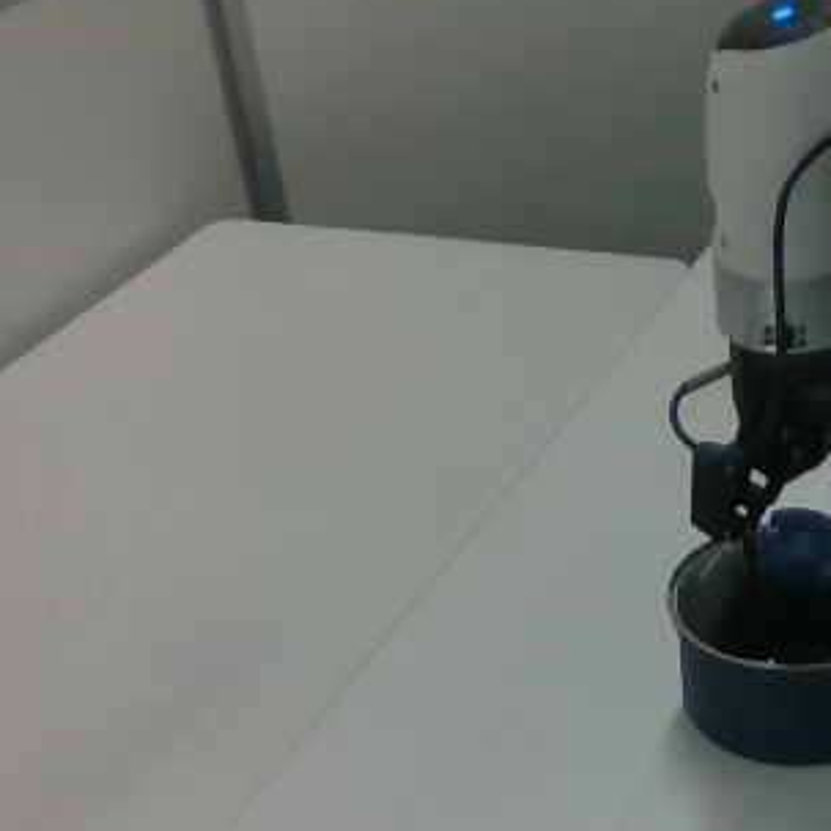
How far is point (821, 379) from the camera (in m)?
0.971
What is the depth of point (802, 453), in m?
1.020
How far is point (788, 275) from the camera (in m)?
0.917
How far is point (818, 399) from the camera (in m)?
0.978
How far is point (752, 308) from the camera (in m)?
0.935
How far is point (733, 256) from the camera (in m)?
0.923
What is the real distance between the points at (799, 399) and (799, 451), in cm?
4.9
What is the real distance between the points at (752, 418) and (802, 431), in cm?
4.2
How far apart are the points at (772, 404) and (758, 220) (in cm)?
11.9
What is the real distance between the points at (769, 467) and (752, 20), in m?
0.267
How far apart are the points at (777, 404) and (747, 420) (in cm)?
2.8
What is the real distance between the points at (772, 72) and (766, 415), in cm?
21.0
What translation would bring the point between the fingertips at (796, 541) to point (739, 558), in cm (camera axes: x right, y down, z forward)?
-3.9, 1.3, -3.8
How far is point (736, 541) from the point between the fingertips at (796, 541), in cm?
6.4
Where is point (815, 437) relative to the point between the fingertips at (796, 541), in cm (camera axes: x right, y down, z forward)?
0.7, -6.1, -5.9
